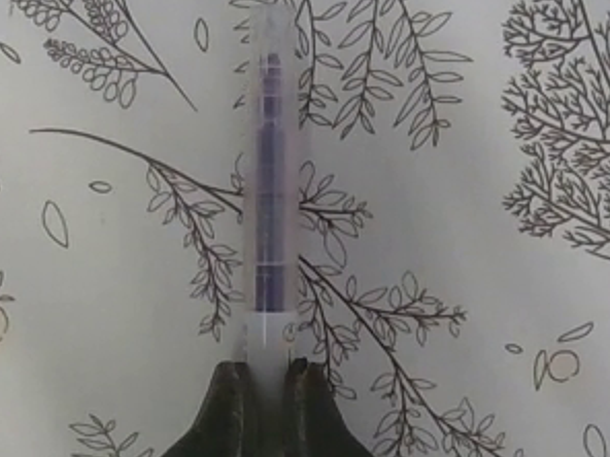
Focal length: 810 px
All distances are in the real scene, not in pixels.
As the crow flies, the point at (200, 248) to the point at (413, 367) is 4.6 centimetres.
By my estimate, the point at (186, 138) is 15.1 centimetres from the camera.
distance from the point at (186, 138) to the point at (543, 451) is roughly 8.9 centimetres
